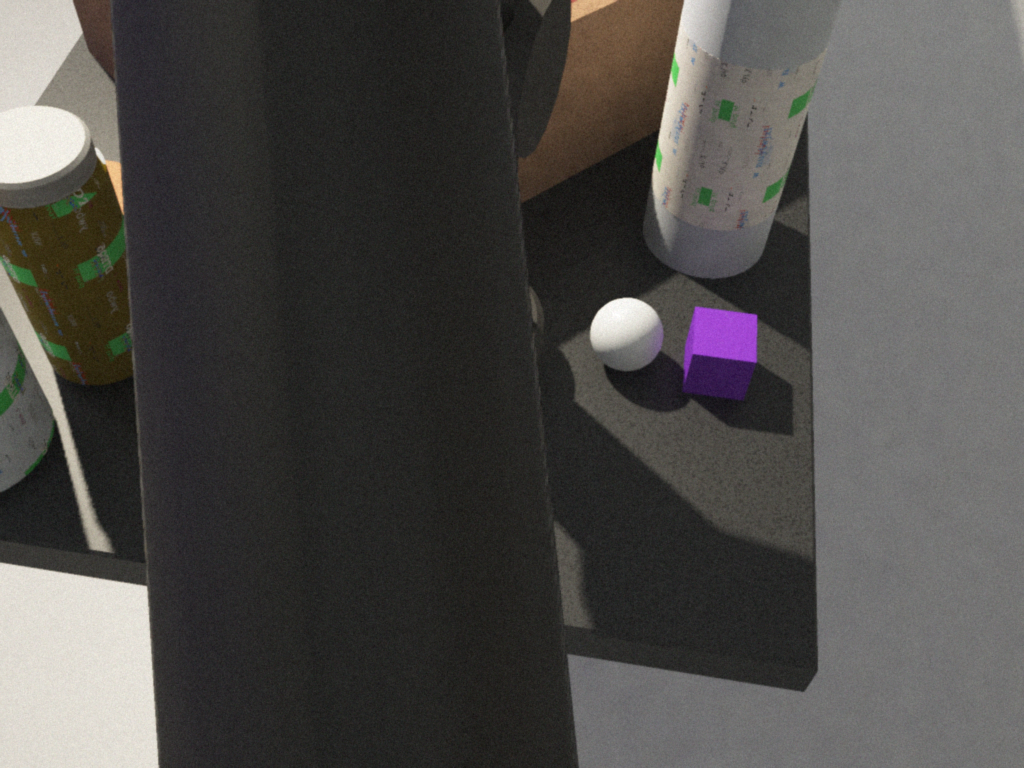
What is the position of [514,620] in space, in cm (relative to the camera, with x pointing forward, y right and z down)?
(12.5, 0.0, 2.7)

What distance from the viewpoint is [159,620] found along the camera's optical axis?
0.416 ft

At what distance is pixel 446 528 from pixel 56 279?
45.1cm

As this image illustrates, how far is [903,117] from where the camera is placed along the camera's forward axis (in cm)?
186.7

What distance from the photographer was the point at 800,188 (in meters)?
0.705

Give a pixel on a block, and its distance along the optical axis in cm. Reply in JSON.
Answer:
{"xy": [720, 353], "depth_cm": 57.5}

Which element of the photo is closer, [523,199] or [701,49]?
[701,49]

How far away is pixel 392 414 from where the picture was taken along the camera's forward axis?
0.120 metres

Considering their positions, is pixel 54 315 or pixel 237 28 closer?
pixel 237 28

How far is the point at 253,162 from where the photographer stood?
12.2 cm

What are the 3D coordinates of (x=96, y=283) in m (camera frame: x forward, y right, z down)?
(0.528, -0.202, -0.049)

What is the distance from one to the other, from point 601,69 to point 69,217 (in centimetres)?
31.9

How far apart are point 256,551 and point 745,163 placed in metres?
0.507

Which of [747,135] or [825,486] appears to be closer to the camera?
[747,135]

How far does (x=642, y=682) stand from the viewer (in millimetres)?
1236

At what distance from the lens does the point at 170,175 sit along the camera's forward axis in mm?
126

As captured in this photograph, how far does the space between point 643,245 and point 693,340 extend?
10.9cm

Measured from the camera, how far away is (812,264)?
5.400 ft
